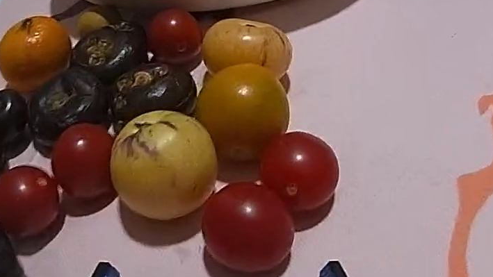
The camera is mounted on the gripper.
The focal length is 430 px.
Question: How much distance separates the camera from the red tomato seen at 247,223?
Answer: About 13.2 centimetres from the camera.

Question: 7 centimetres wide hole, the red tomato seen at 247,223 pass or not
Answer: yes

